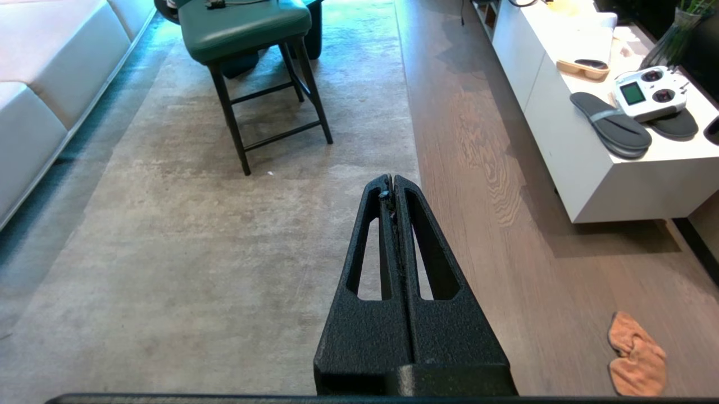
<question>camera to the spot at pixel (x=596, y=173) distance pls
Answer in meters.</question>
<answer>About 1.1 meters</answer>
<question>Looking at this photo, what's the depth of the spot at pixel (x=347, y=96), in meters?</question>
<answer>About 1.9 meters</answer>
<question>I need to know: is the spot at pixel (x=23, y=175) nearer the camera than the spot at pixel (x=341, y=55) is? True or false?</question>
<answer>True</answer>
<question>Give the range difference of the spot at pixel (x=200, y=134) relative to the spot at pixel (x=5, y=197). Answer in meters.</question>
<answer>About 0.4 meters</answer>
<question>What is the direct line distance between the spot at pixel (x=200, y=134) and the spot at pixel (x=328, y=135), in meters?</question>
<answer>About 0.7 meters</answer>
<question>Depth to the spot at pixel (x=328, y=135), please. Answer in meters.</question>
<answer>About 1.6 meters</answer>
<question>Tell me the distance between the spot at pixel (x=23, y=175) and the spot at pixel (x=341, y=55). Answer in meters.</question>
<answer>About 1.6 meters</answer>
